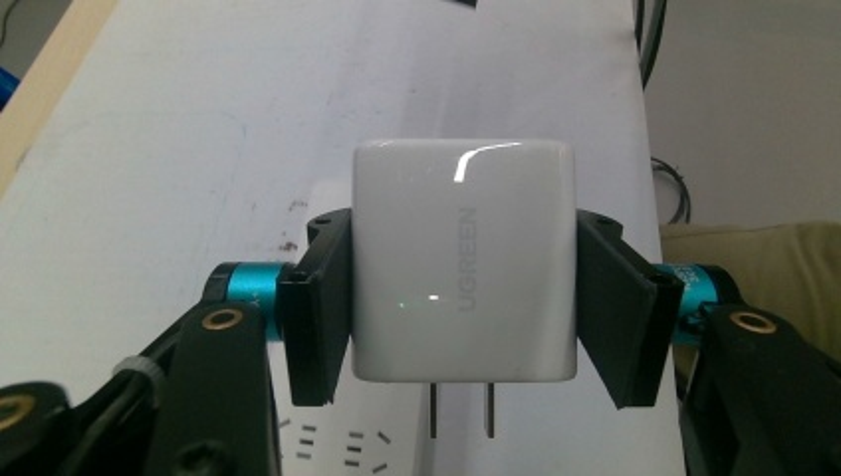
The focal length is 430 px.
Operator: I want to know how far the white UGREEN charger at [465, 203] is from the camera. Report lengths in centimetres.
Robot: Its depth is about 9.1 cm.
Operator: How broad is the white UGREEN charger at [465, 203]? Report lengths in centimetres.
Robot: 4.8 cm wide.
